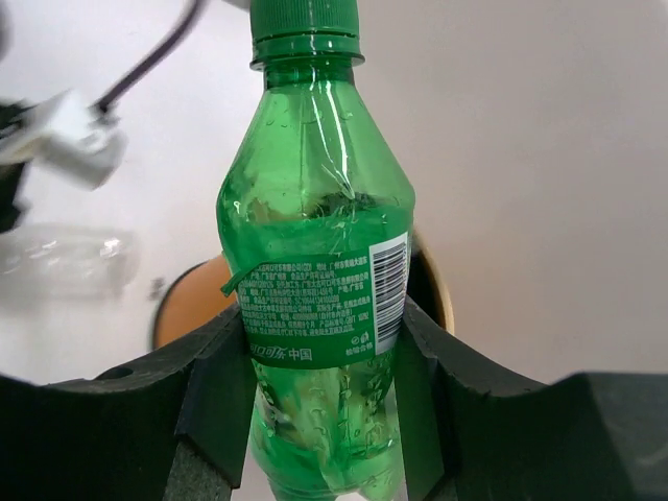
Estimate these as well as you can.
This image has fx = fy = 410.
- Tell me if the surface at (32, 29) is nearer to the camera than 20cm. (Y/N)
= N
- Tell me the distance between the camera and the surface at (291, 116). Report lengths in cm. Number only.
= 10.5
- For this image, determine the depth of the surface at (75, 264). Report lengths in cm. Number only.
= 44.2
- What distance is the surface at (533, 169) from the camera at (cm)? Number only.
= 54.0
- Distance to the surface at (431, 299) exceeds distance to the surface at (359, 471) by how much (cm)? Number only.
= 33.5
